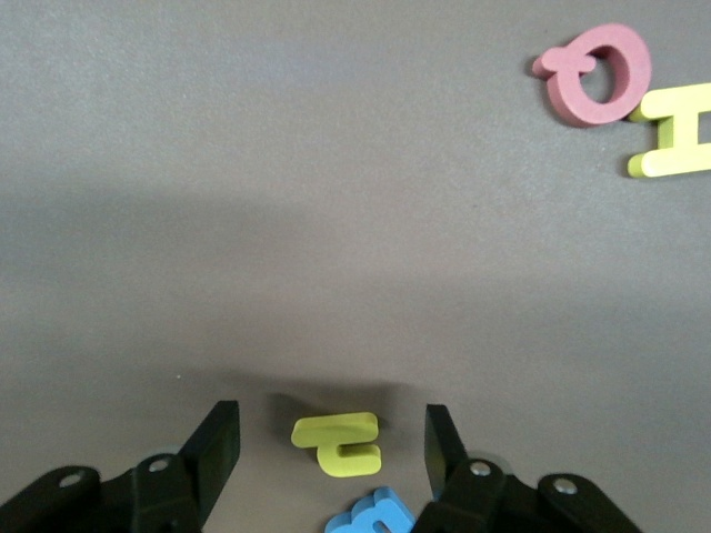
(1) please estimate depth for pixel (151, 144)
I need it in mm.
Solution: 150 mm.
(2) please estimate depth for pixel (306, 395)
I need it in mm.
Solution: 169 mm.
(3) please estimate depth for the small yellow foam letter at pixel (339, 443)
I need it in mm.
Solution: 165 mm.
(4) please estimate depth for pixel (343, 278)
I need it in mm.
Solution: 161 mm.
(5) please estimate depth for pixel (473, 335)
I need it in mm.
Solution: 167 mm.
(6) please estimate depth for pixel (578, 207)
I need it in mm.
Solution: 160 mm.
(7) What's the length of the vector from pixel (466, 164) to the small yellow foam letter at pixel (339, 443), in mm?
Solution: 115 mm.
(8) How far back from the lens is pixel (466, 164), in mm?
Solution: 156 mm.
